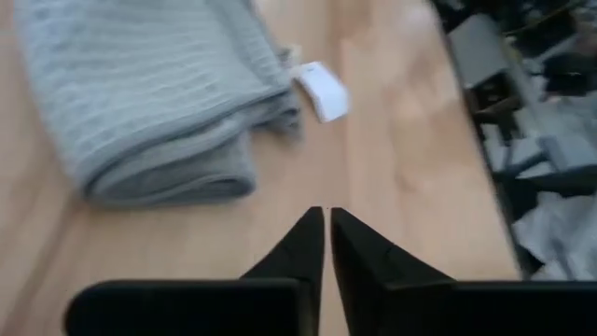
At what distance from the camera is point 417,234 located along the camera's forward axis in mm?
214

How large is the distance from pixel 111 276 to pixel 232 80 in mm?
97

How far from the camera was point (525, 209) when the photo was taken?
74.0cm

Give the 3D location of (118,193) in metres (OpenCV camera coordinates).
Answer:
(-0.067, 0.009, 0.110)

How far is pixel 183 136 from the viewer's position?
0.392ft

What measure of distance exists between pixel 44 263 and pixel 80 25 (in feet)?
0.30

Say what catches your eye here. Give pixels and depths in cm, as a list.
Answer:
- towel (210, 166): 12.7 cm

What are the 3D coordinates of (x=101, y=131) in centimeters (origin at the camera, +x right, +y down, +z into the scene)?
(-6.9, -1.3, 10.3)

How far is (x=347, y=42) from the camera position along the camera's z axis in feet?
0.92

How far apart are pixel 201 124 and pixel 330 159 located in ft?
0.32

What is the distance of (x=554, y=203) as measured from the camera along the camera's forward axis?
0.75 metres

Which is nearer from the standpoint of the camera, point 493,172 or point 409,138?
point 409,138

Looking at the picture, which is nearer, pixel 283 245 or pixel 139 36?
pixel 283 245

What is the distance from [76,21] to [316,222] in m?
0.12

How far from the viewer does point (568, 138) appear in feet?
2.60

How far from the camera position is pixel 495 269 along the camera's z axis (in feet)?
0.82

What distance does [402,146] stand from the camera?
254mm

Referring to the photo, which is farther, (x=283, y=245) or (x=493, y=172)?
(x=493, y=172)
